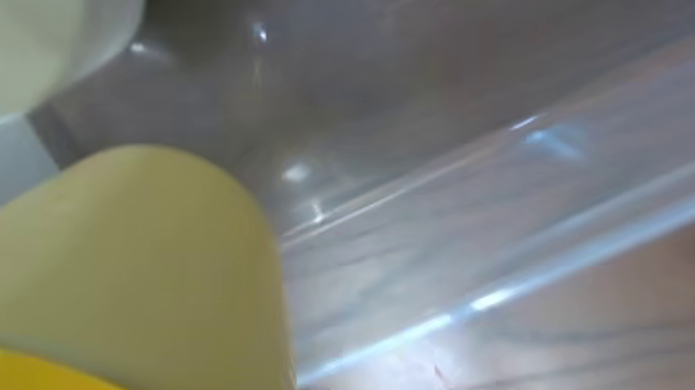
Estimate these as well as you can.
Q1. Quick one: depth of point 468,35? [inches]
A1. 9.4in.

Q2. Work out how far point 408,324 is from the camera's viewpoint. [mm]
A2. Around 267mm.

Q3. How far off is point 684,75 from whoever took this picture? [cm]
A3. Looks like 24.4cm.

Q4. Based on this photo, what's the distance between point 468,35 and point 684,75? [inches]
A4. Just about 3.2in.

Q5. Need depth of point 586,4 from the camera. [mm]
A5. Depth: 236mm.

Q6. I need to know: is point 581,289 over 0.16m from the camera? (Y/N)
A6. Y

